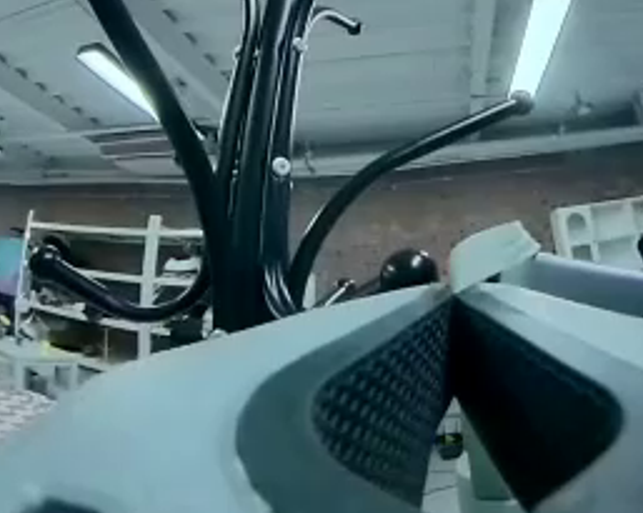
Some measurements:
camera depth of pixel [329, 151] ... 12.2 feet
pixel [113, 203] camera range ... 15.4 feet
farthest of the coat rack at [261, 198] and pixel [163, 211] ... pixel [163, 211]
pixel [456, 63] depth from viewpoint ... 7.6 feet
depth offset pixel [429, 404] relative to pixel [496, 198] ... -10.7 feet
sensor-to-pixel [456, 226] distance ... 11.4 feet
